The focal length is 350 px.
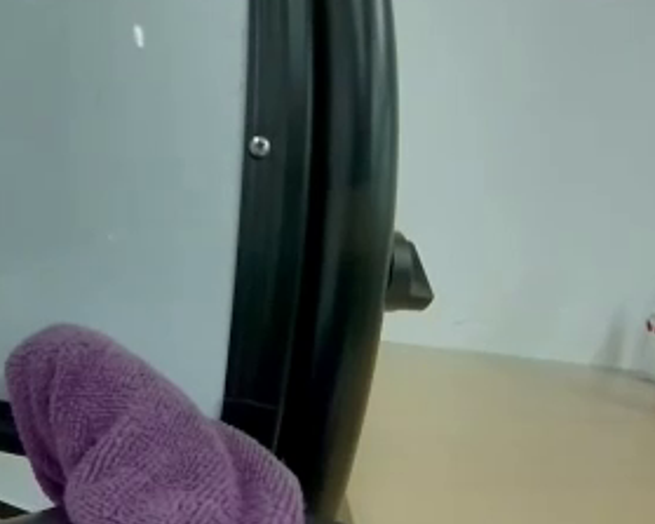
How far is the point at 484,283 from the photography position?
83.2cm

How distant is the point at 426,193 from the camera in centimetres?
80.3

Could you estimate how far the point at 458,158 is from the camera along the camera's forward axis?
0.834 m

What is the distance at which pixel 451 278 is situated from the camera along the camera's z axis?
0.832 metres

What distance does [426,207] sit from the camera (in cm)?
80.3
